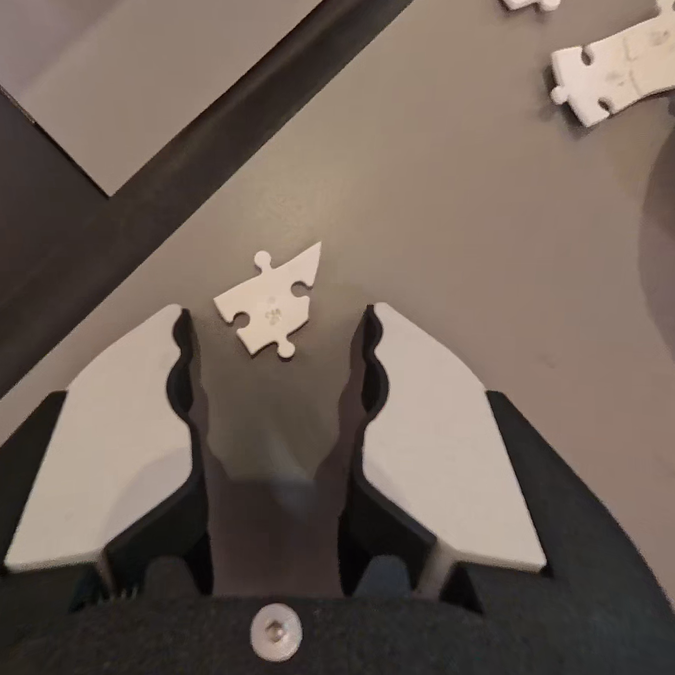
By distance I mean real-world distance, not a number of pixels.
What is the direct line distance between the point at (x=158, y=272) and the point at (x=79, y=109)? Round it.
6 cm
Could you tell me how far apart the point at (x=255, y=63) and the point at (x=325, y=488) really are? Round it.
15 cm
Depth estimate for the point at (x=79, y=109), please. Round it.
14 cm
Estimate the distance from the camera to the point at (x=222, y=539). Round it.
14 cm
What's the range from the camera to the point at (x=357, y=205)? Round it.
15 cm
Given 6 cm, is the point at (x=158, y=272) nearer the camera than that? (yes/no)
no
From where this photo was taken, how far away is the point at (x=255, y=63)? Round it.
15 cm
